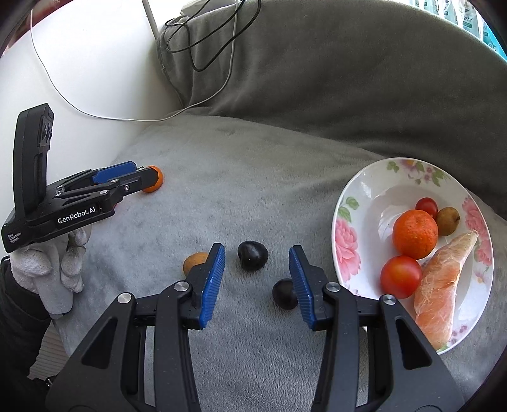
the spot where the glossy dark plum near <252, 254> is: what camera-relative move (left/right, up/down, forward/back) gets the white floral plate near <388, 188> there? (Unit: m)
0.126 m to the left; 0.052 m down; 0.008 m back
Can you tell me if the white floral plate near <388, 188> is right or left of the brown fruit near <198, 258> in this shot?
Right
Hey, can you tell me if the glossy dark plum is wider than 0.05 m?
No
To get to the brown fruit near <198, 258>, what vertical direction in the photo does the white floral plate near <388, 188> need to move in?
Down
